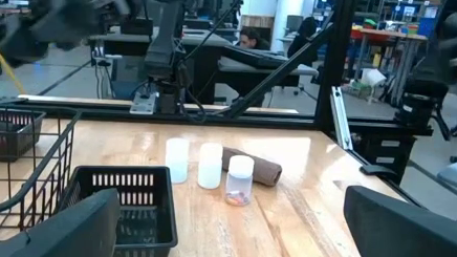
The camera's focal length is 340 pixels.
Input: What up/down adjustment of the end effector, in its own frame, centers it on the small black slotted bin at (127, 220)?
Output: down by 17.4 cm
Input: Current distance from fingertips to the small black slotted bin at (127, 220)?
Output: 32.1 cm
